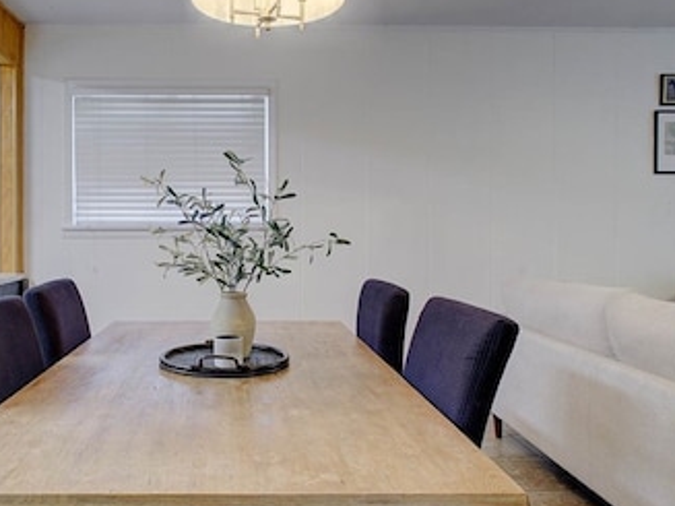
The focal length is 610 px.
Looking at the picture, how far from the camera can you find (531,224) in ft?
13.4

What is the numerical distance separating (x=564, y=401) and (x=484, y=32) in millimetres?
2370

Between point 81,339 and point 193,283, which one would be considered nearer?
point 81,339

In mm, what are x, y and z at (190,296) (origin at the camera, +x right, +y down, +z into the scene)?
(-925, 271, 3682)

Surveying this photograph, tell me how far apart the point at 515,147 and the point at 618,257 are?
0.96 meters

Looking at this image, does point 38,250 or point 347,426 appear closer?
point 347,426

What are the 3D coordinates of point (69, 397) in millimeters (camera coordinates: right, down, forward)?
(-637, 343, 1356)

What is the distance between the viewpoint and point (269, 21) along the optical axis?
6.54 feet

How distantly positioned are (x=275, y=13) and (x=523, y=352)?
77.8 inches

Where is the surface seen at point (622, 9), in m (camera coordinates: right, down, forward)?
(1.60, -1.40, 3.78)

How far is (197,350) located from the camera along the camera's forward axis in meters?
1.93

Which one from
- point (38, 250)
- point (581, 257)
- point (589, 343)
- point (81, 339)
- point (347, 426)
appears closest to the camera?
point (347, 426)

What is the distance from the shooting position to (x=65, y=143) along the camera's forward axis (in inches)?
137

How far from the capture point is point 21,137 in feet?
11.2

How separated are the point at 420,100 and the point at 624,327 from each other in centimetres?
203

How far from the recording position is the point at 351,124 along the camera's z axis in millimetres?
3826

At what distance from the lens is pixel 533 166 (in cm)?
408

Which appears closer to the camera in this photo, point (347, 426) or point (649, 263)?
point (347, 426)

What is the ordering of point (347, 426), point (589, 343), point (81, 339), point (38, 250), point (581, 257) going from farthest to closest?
point (581, 257) > point (38, 250) > point (589, 343) > point (81, 339) > point (347, 426)

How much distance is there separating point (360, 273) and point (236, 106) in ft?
4.24

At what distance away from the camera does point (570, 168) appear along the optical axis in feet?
13.5

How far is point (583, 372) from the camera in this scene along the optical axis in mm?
2559

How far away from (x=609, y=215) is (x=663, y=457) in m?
2.32
